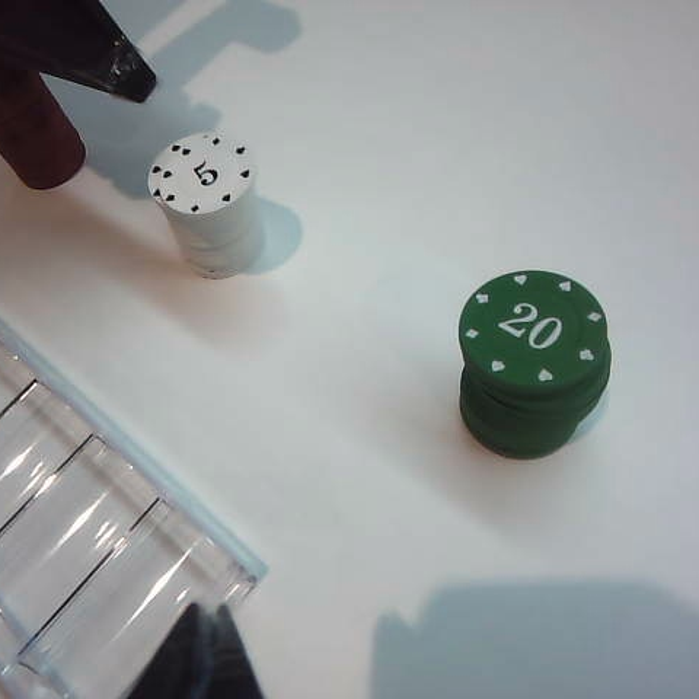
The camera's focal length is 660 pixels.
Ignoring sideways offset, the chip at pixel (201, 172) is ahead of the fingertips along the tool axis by 19.2 cm.
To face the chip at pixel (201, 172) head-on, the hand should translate 2.1 cm to the left and 0.5 cm up.
